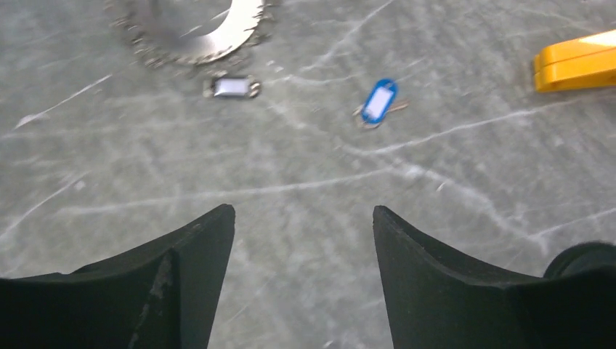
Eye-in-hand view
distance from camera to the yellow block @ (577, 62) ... 26.5 centimetres
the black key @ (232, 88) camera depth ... 31.0 centimetres
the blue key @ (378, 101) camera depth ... 30.7 centimetres
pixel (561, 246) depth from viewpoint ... 30.1 centimetres
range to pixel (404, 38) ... 31.2 centimetres
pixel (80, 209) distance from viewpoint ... 31.4 centimetres
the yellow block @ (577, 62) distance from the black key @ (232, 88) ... 30.8 centimetres
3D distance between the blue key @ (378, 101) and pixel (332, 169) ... 8.0 centimetres
